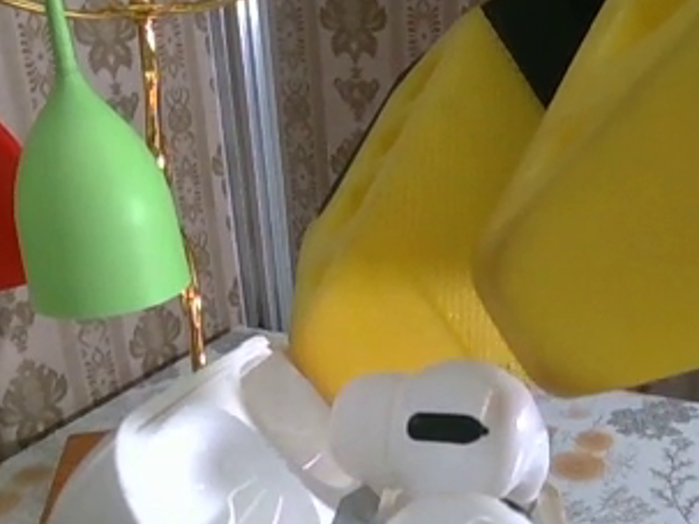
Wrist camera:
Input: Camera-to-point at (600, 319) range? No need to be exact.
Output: Around 3 inches.
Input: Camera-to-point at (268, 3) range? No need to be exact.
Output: Around 35 inches.
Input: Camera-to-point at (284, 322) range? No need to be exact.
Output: Around 38 inches.
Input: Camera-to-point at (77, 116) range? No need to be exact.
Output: Around 18 inches.
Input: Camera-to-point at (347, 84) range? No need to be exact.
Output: Around 34 inches.
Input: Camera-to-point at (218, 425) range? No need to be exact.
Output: Around 3 inches.
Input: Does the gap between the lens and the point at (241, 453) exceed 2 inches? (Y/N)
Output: Y.
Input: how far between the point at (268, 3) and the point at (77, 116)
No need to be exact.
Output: Around 18 inches.
